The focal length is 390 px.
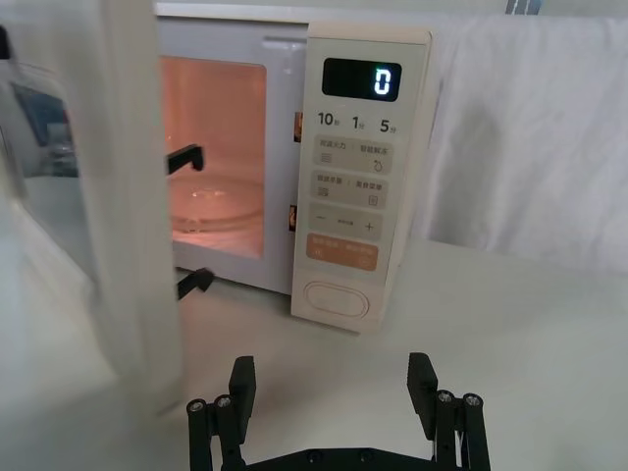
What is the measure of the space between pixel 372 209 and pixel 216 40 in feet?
0.547

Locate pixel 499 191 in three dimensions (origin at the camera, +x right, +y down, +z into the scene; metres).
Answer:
(0.281, -0.070, 0.579)

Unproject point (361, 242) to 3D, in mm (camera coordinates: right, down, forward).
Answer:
(38, 4, 303)

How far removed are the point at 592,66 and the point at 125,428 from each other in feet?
2.110

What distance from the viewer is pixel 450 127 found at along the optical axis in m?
0.568

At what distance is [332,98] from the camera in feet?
0.877

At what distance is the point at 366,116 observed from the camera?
0.265 m

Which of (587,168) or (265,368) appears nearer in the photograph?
(265,368)

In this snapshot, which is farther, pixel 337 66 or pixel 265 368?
pixel 265 368

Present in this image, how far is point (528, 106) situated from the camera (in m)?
0.529

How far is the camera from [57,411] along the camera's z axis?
0.262m

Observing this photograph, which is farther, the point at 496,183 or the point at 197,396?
the point at 496,183

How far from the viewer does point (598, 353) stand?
1.178ft

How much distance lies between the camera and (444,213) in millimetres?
618

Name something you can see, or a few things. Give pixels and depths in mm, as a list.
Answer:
- button (337, 298): 331 mm

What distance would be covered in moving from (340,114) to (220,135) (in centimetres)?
42.1

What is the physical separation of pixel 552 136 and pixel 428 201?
19.1 cm

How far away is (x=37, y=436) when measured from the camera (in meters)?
0.245
